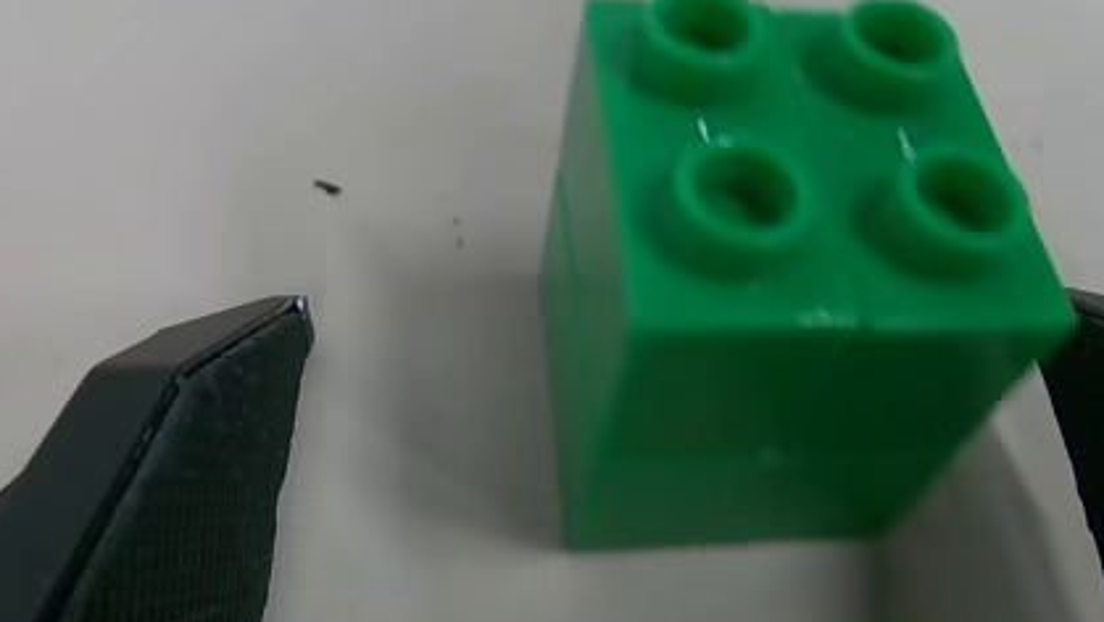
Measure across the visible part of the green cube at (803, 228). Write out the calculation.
Actual size ≈ 4.8 cm
Edge pixels: (793, 11), (818, 535)
Size in the image = √((818 − 793)² + (535 − 11)²) = 525 px
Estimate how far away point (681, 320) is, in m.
0.070
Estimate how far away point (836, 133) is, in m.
0.081
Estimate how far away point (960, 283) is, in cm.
7.3
